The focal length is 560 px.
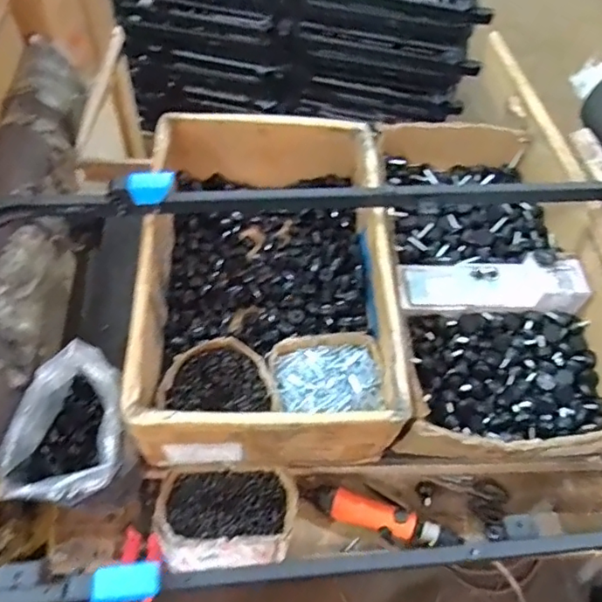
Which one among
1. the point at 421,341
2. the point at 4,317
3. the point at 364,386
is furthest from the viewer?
the point at 421,341

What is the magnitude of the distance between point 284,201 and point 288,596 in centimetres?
92.0

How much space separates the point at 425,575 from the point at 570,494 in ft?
1.778

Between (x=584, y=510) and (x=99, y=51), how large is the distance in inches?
49.86

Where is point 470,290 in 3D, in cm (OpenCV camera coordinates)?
(27.1, -1.7, 89.8)

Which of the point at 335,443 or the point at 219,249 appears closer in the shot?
the point at 335,443

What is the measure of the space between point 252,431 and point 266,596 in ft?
2.501

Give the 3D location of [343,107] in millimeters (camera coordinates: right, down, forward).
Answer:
(130, -586, 1707)

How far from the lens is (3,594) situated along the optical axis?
50.2cm

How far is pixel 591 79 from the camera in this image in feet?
3.622

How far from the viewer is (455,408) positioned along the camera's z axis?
82.0 centimetres

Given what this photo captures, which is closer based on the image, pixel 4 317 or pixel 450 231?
pixel 4 317

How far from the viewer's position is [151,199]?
2.466 feet

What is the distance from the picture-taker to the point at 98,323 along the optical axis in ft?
3.159

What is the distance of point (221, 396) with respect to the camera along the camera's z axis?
0.787m

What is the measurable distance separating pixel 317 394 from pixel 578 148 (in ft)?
2.271

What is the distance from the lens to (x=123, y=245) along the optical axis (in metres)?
0.994

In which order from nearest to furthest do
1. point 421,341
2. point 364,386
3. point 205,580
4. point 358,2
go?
point 205,580
point 364,386
point 421,341
point 358,2

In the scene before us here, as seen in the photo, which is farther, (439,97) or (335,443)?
(439,97)

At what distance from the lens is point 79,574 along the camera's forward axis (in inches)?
19.85

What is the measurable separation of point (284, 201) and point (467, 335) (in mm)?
357

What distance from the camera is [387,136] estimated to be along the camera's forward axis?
100.0 centimetres

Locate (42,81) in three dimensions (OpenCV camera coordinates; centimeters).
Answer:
(-42.3, -35.8, 92.0)
